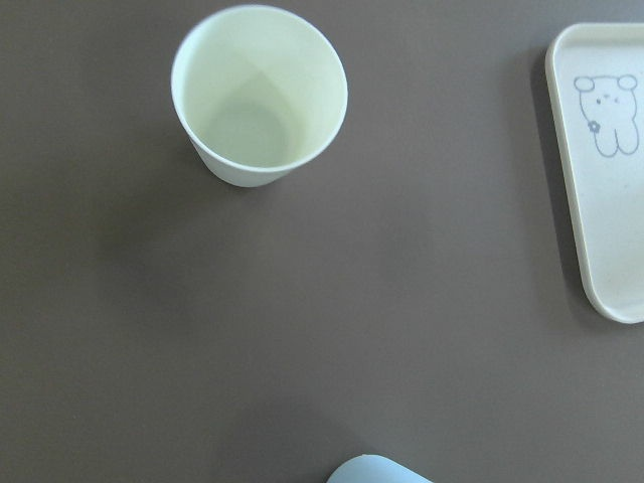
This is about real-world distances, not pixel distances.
Tell me how far it is between the spot at column 459, row 266 and the spot at column 265, row 347.
=> Measured point to point, the spot at column 459, row 266 and the spot at column 265, row 347 are 137 millimeters apart.
Depth reading at the spot at column 459, row 266?
=> In camera coordinates, the spot at column 459, row 266 has a depth of 310 millimeters.
The spot at column 591, row 184 is how far from the camera?
=> In camera coordinates, the spot at column 591, row 184 has a depth of 339 millimeters.
